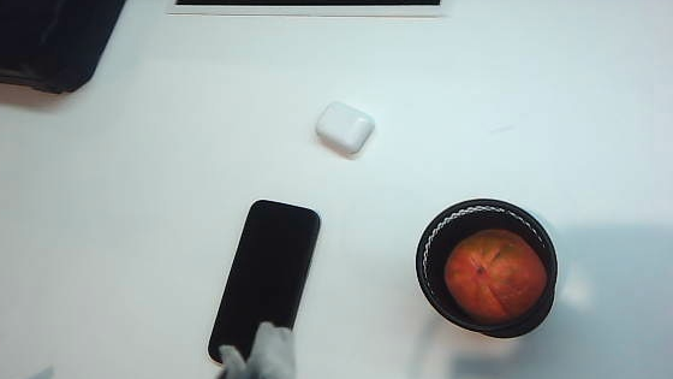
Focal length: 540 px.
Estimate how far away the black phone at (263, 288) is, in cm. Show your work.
Physical span ≈ 15.1 cm
Edge pixels: (243, 358), (288, 205)
Span in pixels = √((288 − 243)² + (358 − 205)²) = 159 px
Distance = focal length × physical span ÷ span in pixels = 540 × 15.1 ÷ 159 = 51.3 cm
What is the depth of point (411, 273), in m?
0.490
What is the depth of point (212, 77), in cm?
68.2
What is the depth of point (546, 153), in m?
0.479
